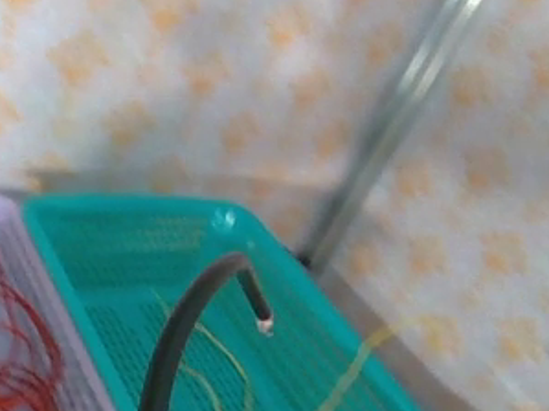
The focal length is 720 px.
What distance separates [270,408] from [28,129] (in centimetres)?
34.6

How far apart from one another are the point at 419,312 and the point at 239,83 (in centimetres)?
36.0

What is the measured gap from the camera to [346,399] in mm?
647

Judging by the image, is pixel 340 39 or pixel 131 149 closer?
pixel 131 149

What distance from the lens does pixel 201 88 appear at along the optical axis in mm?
735

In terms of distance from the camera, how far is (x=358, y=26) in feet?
2.647

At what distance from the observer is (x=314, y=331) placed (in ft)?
2.233

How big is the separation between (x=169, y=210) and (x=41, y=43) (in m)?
0.210

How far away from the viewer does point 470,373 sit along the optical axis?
0.855 metres

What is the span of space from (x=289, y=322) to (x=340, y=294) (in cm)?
28.4

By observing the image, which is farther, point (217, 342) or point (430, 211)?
point (430, 211)

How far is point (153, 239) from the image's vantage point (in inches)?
28.55

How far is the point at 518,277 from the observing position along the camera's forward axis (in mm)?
816

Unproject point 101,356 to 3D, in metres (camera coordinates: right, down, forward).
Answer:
(-0.123, 0.109, 0.503)

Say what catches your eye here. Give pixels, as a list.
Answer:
- black cable (166, 391)

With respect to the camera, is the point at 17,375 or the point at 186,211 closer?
the point at 17,375

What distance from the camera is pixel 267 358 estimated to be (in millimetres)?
715

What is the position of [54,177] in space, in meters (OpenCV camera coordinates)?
(-0.217, -0.029, 0.692)
